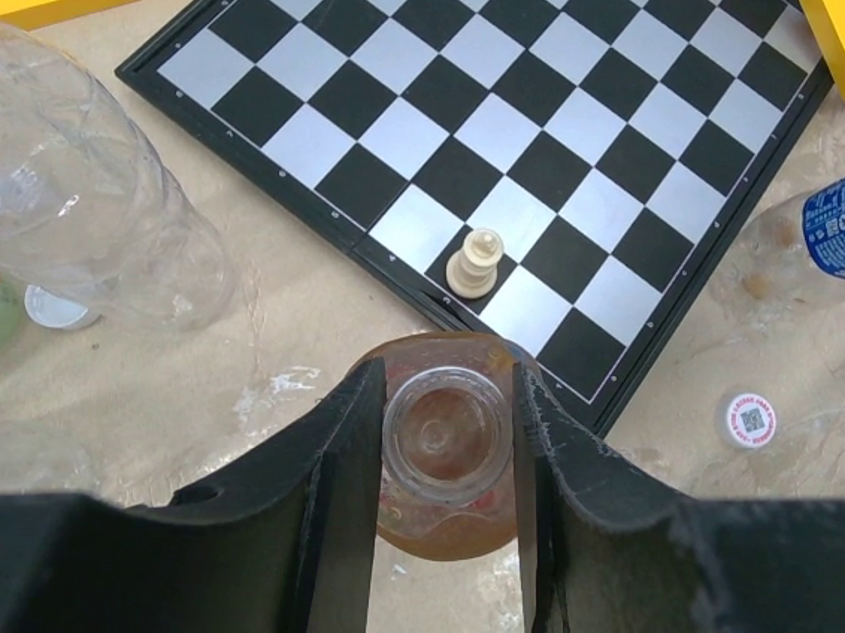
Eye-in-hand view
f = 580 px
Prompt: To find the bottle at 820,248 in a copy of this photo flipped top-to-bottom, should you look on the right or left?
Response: right

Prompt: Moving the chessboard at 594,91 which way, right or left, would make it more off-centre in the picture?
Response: right

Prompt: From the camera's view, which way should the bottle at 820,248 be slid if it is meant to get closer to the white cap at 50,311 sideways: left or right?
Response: left

